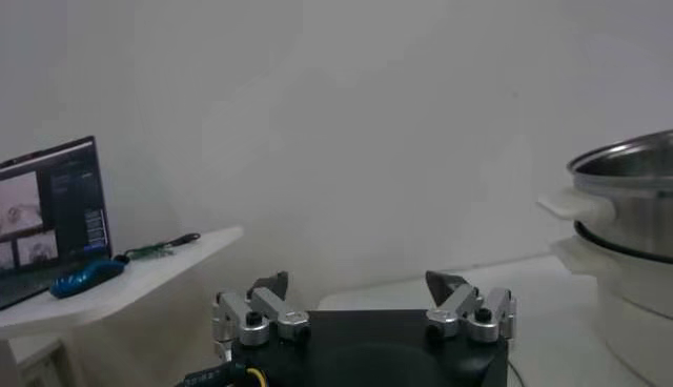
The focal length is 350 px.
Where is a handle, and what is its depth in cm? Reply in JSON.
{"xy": [571, 204], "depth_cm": 34.4}
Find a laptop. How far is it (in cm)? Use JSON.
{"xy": [55, 233], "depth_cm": 69.8}
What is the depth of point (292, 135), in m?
0.74
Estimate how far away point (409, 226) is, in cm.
72.2
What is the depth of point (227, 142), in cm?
76.7
